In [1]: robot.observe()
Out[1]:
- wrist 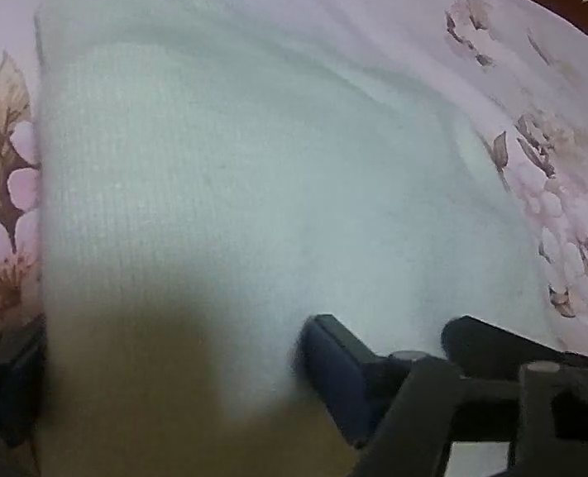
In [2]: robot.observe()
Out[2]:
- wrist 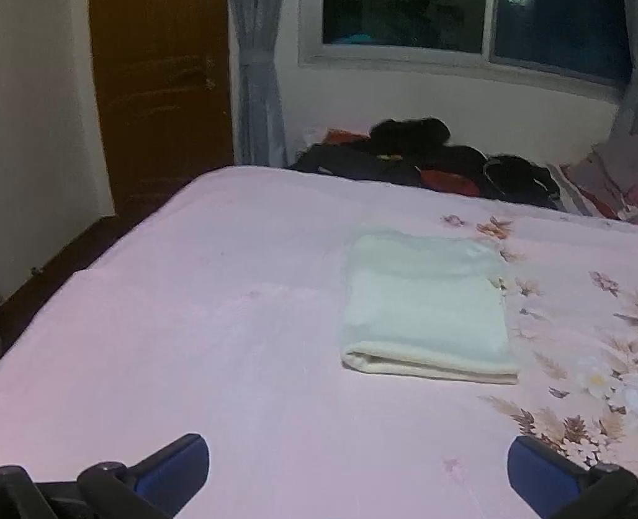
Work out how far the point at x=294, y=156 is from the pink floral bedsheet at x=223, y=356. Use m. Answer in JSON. {"result_m": 1.925}
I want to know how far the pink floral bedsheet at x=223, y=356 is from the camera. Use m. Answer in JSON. {"result_m": 0.463}
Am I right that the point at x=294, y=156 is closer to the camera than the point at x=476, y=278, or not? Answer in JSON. {"result": false}
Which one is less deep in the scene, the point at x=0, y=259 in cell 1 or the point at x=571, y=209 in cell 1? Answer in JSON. {"result": "point at x=0, y=259 in cell 1"}
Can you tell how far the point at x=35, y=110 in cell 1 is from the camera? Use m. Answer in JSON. {"result_m": 0.172}
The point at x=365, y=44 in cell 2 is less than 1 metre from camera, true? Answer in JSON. {"result": false}
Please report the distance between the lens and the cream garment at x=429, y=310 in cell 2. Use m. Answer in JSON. {"result_m": 0.489}
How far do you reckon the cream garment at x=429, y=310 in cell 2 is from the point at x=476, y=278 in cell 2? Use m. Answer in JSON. {"result_m": 0.088}
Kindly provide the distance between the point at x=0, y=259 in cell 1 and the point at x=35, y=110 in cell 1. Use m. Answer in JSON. {"result_m": 0.053}
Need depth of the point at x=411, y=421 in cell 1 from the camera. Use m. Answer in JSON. {"result_m": 0.087}
